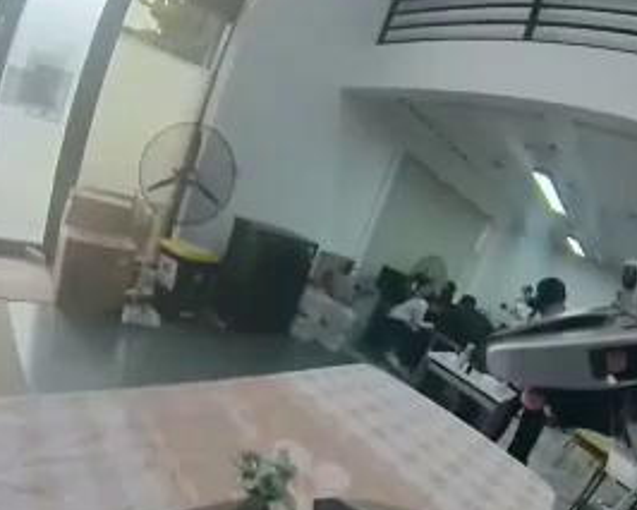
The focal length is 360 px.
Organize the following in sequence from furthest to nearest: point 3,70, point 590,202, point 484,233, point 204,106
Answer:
point 484,233 → point 590,202 → point 204,106 → point 3,70

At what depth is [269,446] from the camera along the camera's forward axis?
1.612 ft

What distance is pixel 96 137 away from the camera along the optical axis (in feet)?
8.55

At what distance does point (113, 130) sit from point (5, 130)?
2.787ft

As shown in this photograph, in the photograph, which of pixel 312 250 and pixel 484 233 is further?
pixel 484 233

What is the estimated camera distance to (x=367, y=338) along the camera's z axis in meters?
4.24

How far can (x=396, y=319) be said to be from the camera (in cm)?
406.1

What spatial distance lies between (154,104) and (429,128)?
3.33m

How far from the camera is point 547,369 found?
0.19 metres

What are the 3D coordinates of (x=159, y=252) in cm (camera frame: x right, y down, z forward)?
(-120.2, -4.4, 258.2)

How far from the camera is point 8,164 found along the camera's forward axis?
2.21 metres

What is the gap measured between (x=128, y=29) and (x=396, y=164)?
3.18m

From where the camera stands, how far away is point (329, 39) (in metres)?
3.34

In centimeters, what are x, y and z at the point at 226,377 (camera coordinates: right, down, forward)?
(-57.6, 75.8, 210.0)

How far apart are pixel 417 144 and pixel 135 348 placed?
4.07m

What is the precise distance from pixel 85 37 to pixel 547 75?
10.657ft

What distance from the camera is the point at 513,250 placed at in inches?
236.60

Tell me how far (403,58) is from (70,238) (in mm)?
3016

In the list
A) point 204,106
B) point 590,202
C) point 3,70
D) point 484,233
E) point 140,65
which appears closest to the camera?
point 3,70

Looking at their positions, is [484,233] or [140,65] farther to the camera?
[484,233]

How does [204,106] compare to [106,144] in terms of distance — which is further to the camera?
[204,106]

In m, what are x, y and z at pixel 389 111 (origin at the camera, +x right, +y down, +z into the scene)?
(0.816, -1.664, 4.100)

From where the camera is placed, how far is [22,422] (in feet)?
1.08
